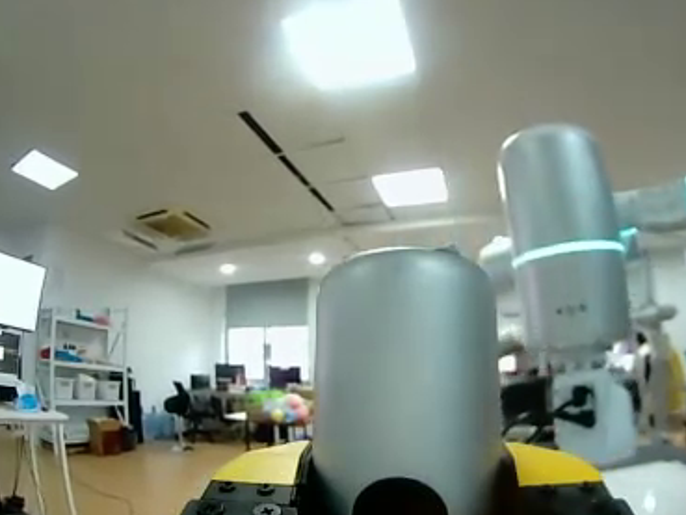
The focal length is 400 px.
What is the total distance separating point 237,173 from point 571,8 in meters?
2.771

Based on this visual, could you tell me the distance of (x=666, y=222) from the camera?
0.557 m

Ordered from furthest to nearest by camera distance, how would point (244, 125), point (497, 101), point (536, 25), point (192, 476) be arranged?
point (192, 476), point (244, 125), point (497, 101), point (536, 25)

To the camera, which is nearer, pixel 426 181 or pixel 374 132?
pixel 374 132

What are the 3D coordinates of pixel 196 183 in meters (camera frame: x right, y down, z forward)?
(-1.351, -0.673, 3.376)

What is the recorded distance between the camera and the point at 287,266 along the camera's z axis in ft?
17.917

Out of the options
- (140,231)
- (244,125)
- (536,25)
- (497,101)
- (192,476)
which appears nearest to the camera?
(536,25)

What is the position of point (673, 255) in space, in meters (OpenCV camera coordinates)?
(4.469, -0.090, 3.994)

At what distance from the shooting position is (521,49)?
185.3 cm

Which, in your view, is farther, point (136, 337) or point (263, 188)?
point (136, 337)

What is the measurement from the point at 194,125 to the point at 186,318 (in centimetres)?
375.1

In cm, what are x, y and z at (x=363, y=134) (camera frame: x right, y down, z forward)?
(12.9, -89.8, 279.2)

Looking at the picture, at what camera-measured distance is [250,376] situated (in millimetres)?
5655

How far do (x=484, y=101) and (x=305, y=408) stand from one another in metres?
2.232

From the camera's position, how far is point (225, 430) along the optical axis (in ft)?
16.081

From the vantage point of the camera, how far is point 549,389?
26.1 centimetres

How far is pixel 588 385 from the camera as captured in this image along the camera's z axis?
23.5cm

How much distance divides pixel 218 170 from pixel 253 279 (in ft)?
9.765

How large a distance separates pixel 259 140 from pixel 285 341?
353.3cm

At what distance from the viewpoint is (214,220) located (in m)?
4.192

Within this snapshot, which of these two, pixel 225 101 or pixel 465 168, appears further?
pixel 465 168

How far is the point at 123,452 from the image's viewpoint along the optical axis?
139.59 inches

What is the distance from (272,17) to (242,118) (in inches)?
35.57
